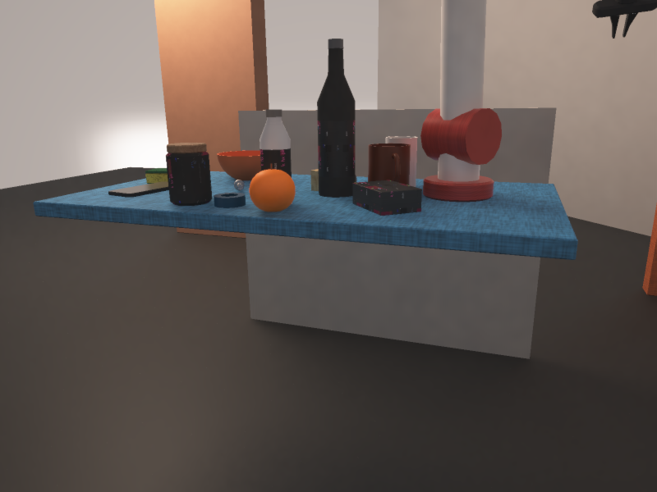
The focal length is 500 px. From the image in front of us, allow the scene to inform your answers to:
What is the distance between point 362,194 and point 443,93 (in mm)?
252

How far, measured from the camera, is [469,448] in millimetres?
1210

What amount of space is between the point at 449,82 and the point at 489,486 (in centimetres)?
85.0

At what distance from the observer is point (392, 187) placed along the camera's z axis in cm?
87.7

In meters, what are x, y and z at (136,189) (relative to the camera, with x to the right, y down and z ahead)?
(-0.419, -0.125, 1.099)

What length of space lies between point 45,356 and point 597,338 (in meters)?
1.893

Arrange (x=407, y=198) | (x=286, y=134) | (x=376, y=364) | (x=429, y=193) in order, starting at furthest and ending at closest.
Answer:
(x=376, y=364)
(x=429, y=193)
(x=286, y=134)
(x=407, y=198)

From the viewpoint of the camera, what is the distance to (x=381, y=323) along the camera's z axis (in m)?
1.775

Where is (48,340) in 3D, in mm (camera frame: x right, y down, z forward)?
(-1004, 339, 1801)

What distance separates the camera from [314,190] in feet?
3.586

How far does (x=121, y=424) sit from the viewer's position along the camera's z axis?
1322mm

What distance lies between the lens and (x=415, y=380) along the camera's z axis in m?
1.513

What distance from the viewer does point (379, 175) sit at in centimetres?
102.2

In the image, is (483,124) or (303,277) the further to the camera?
(303,277)

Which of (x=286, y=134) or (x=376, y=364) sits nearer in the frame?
(x=286, y=134)

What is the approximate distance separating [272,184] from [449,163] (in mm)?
353

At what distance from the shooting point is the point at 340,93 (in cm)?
96.6
